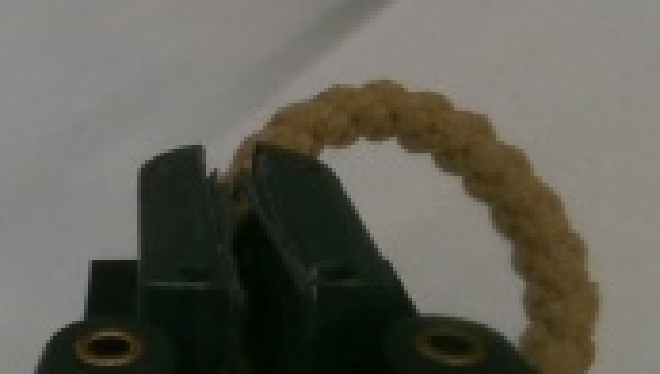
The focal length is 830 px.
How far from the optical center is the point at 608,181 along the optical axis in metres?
0.240

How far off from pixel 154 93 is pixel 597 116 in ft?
0.403

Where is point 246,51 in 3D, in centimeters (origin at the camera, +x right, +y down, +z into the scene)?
(-2.4, -3.8, 23.0)

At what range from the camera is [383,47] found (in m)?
0.243

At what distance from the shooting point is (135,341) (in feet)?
0.228

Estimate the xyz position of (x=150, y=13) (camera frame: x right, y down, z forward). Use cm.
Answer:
(-5.1, -4.9, 22.8)

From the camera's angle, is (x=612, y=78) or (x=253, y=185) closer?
(x=253, y=185)

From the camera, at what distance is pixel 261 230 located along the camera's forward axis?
0.291 feet

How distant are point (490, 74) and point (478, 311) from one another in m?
0.072

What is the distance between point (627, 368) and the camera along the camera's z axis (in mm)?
214

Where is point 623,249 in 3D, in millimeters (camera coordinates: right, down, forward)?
(71, 16, 230)

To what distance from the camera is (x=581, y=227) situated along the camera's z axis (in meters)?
0.230

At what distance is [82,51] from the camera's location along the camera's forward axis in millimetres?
216

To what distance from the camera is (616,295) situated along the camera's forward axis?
0.731 feet

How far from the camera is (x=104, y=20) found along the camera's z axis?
223 mm

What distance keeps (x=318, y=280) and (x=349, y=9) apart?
0.180 m

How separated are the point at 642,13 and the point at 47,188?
0.187m

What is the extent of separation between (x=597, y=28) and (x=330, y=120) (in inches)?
7.13
